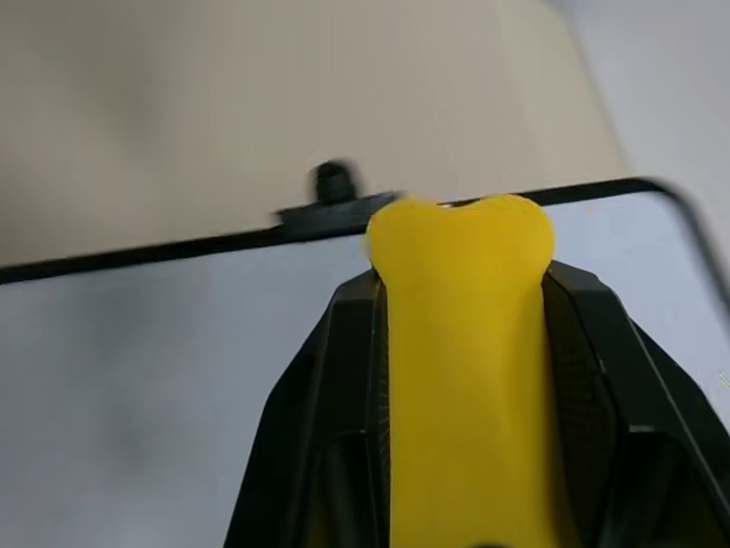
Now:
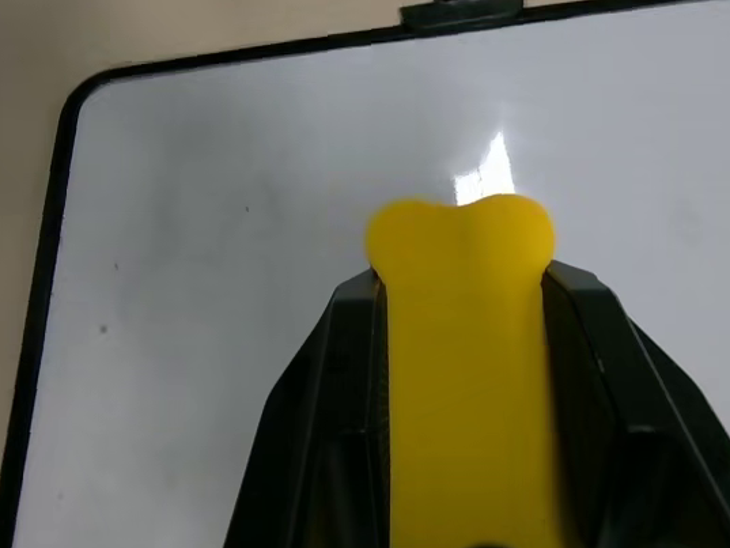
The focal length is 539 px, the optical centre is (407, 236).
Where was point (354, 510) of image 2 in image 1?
on the gripper
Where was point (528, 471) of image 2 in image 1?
moved
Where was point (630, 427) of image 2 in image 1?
on the gripper
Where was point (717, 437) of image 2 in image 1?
on the gripper
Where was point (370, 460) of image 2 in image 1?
on the gripper
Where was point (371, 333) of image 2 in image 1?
on the gripper
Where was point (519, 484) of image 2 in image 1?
moved
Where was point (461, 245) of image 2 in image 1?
moved
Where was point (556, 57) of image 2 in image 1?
hidden
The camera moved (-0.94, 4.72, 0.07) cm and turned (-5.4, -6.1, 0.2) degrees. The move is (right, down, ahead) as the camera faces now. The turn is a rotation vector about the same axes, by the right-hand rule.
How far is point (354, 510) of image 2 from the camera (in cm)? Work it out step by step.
Same point in image 1: it moves with the camera, so can't triangulate
Estimated depth: about 6.5 cm
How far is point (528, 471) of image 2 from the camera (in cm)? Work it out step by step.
Same point in image 1: it moved, so can't triangulate
Estimated depth: about 7.5 cm
